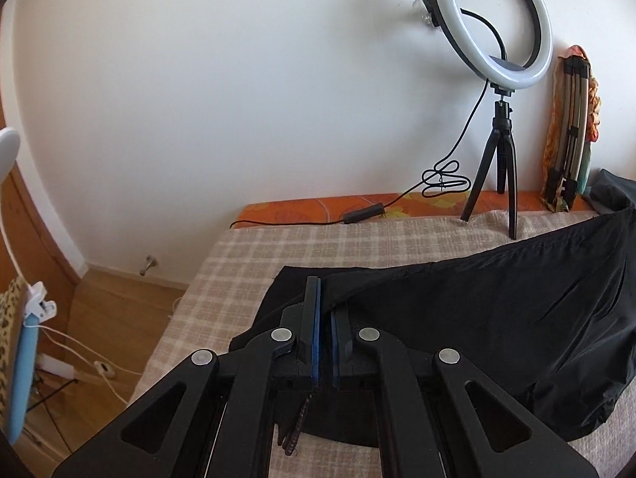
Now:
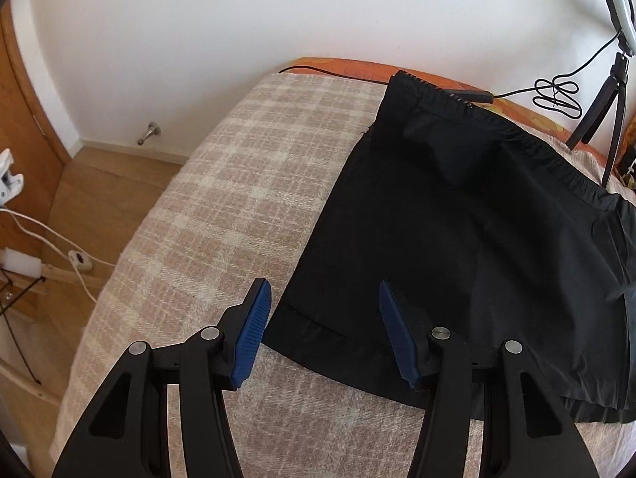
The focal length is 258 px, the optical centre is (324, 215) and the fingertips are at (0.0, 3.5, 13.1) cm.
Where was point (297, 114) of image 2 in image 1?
[239, 268]
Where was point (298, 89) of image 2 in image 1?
[240, 244]
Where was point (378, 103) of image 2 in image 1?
[290, 248]
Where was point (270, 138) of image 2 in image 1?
[223, 289]
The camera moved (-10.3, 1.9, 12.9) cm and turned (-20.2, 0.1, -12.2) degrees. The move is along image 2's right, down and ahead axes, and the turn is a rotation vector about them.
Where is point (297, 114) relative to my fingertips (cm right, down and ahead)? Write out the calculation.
In image 1: (239, 268)
Lens distortion: too large to triangulate
Depth by eye ≈ 23.8 cm
Right of the camera ≈ -2.6 cm
Down from the camera ≈ -9.9 cm
Offset = (right, down, depth) - fingertips = (-2.6, -9.9, 23.8) - (0.0, 3.5, 13.1) = (-2.6, -13.4, 10.7) cm
Is that point where the fingertips would close? no
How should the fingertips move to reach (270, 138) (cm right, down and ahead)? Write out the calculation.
In image 1: (223, 289)
Lens distortion: too large to triangulate
Depth by eye ≈ 21.6 cm
Right of the camera ≈ -4.7 cm
Down from the camera ≈ -6.8 cm
Offset = (right, down, depth) - fingertips = (-4.7, -6.8, 21.6) - (0.0, 3.5, 13.1) = (-4.7, -10.3, 8.5) cm
Is that point where the fingertips would close? no
